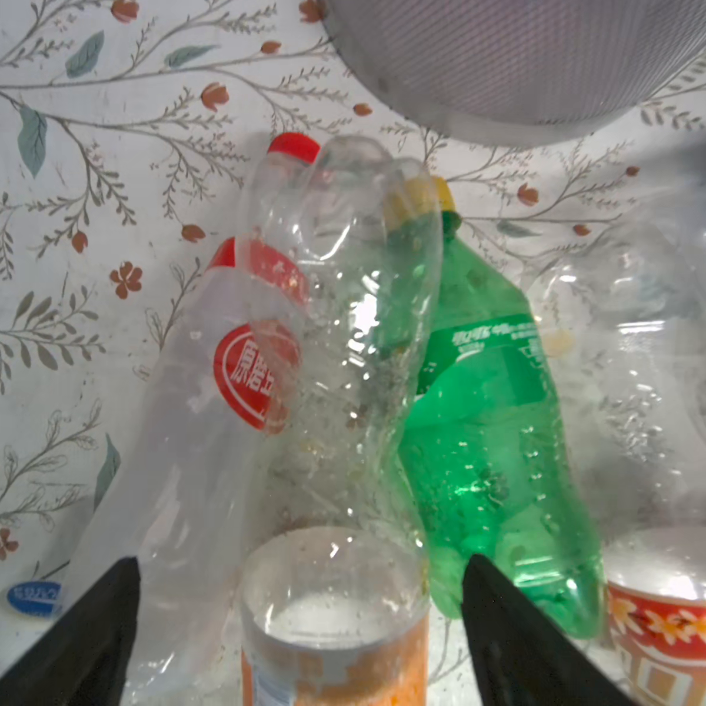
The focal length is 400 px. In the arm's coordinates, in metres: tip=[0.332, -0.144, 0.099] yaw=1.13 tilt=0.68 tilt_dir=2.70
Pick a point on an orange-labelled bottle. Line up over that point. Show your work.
Orange-labelled bottle: pixel (335, 642)
Going straight down, the gripper lands at: (294, 517)
Offset right in the picture ≈ 0.010 m
Offset up in the picture ≈ -0.017 m
Picture right, in the arm's axes = (cos(yaw), sin(yaw)) = (cos(1.13), sin(1.13)) = (0.427, 0.904)
Picture up, in the arm's axes = (-sin(yaw), cos(yaw)) = (-0.904, 0.427)
Move = offset right × picture right + offset up × picture up = 0.010 × (0.427, 0.904) + (-0.017) × (-0.904, 0.427) = (0.020, 0.002) m
Goal = tip + move = (0.332, -0.144) + (0.020, 0.002) = (0.352, -0.142) m
Distance to move = √(0.020² + 0.002²) = 0.02010 m
Already lined up (within 0.02 m)? 0.02010 ≥ 0.02, so no
